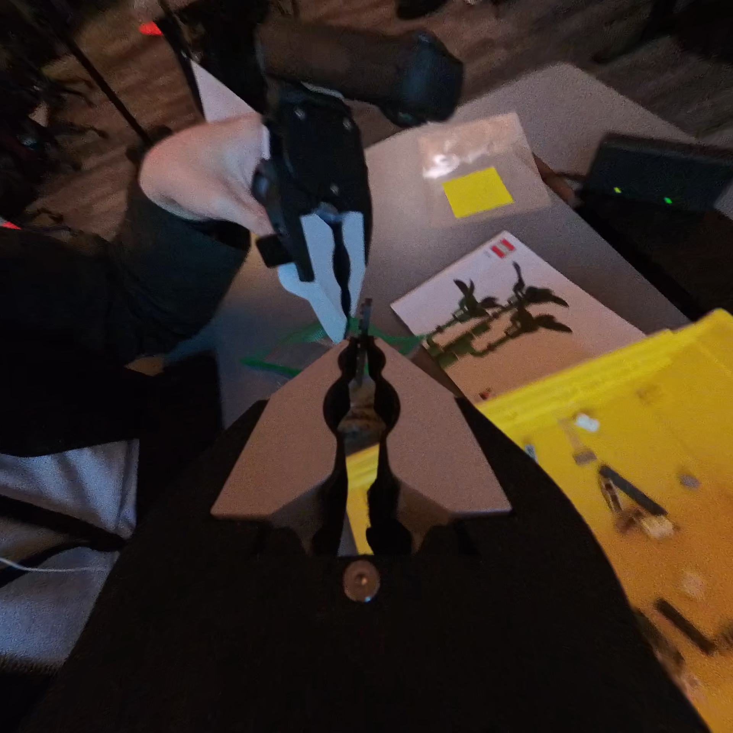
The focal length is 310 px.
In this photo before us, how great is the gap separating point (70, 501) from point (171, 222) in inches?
10.41

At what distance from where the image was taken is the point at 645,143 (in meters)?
0.33

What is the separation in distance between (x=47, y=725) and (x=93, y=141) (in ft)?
12.74

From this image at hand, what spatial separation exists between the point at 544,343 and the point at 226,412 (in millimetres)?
365

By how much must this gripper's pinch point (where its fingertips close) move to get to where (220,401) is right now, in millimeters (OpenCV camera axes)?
(-178, 56, 225)

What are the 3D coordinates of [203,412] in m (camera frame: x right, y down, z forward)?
(-0.190, 0.054, 0.359)

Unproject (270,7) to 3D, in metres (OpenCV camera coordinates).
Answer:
(-0.365, -1.365, 1.169)

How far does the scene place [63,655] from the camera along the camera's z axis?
0.24m

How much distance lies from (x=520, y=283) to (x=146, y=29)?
5.36m

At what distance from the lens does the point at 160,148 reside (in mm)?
209

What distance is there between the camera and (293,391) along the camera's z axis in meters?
0.10

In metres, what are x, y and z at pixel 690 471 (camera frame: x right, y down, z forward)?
(0.262, 0.085, 0.248)

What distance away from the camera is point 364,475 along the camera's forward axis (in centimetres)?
25.6

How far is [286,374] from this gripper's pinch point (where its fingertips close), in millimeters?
237

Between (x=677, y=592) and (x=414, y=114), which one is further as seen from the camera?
(x=677, y=592)

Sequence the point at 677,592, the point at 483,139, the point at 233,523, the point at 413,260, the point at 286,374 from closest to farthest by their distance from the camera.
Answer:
the point at 233,523, the point at 677,592, the point at 286,374, the point at 413,260, the point at 483,139

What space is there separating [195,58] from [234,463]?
1.89 m

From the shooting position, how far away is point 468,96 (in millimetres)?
1715

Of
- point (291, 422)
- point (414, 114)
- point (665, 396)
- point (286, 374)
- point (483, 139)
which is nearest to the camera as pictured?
point (291, 422)

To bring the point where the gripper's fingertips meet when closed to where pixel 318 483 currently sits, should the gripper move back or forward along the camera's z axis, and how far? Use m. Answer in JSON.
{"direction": "back", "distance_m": 0.083}

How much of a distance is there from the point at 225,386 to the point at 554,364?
1.232 feet

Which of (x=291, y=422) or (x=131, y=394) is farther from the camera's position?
(x=131, y=394)

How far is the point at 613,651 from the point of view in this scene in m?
0.05

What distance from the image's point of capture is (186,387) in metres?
0.38

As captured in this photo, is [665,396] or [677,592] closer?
[677,592]

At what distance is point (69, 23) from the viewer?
12.736 ft

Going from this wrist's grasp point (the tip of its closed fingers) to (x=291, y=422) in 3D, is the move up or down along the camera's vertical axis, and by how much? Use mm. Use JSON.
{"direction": "down", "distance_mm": 29}
